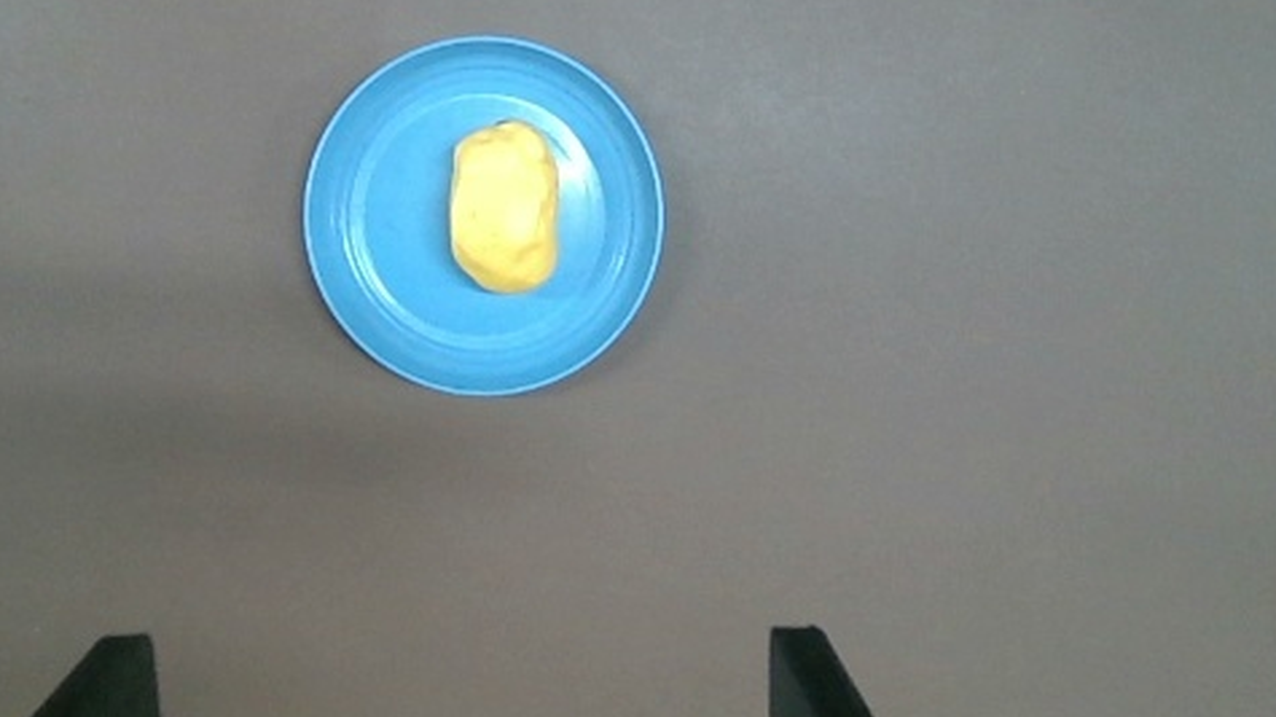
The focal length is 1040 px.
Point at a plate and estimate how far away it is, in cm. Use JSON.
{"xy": [385, 272], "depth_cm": 58.8}
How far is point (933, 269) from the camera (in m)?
0.60
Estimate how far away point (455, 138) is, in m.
0.58
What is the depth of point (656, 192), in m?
0.57
